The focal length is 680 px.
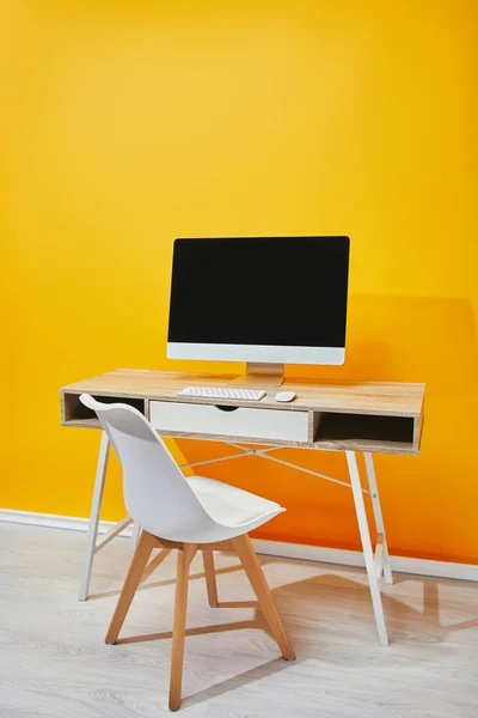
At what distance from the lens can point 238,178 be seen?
8.09 feet

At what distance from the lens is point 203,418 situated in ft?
6.64

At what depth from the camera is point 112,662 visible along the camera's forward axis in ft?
6.24

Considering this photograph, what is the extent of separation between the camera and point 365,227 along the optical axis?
2.37 metres

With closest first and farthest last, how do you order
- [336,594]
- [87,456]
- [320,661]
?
1. [320,661]
2. [336,594]
3. [87,456]

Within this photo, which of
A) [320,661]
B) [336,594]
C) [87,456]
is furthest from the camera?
[87,456]

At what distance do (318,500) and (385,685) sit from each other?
81 centimetres

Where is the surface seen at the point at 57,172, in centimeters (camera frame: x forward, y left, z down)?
(267, 71, -73)

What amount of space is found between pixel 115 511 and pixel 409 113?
1872 mm

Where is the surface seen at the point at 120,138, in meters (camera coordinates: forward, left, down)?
(2.58, 0.45, -0.83)

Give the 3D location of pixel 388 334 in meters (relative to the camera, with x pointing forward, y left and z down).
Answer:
(2.39, -0.53, -0.09)

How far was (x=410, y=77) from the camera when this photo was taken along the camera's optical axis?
2.25 metres

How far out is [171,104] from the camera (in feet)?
8.22

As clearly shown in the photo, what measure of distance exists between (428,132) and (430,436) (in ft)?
3.37

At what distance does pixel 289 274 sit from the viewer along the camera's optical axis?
7.16ft

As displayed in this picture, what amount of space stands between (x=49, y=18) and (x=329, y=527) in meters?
2.18

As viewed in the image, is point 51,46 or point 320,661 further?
point 51,46

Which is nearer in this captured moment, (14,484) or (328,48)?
(328,48)

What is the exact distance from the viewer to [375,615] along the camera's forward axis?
2023 millimetres

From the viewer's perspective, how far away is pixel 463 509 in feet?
7.85

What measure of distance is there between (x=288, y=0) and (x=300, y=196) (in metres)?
0.66

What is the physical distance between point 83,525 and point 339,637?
4.02 ft
